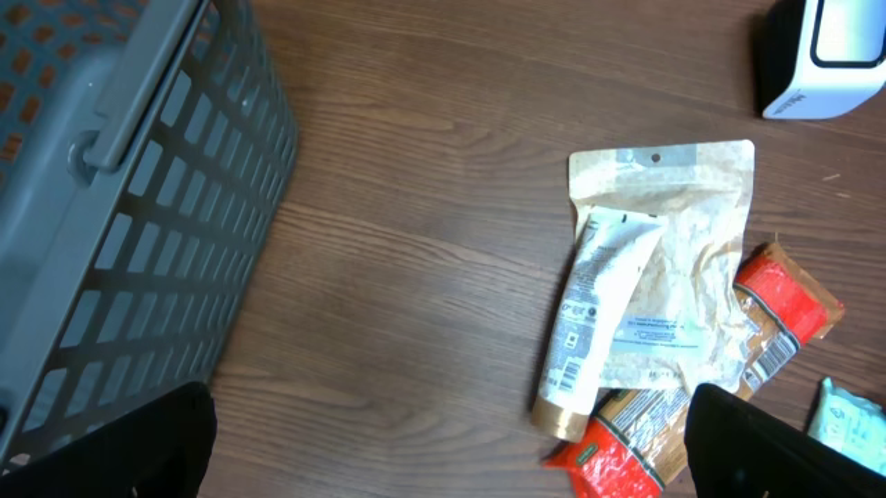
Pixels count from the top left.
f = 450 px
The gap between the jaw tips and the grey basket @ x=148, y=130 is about 17.5 cm.
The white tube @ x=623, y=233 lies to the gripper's right.
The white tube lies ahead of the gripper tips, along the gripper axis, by 30.4 cm.
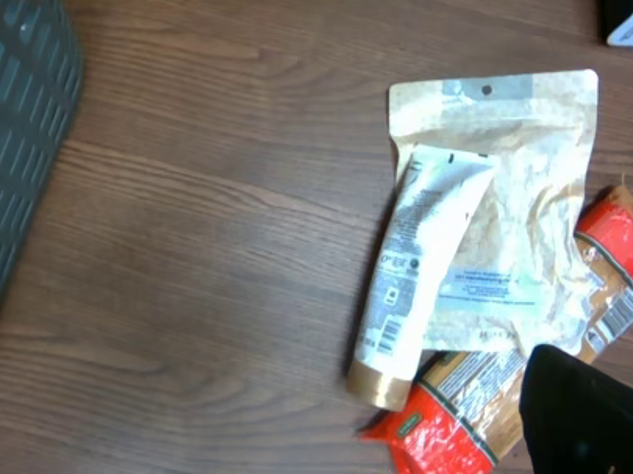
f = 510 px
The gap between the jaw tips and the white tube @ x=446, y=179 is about 35.5 cm.
